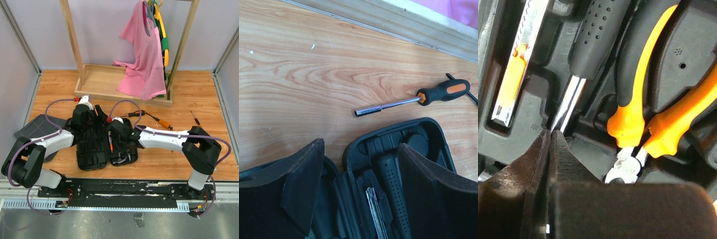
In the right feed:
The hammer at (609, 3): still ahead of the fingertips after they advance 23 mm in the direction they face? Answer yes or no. yes
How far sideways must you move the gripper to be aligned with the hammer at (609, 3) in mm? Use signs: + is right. +28
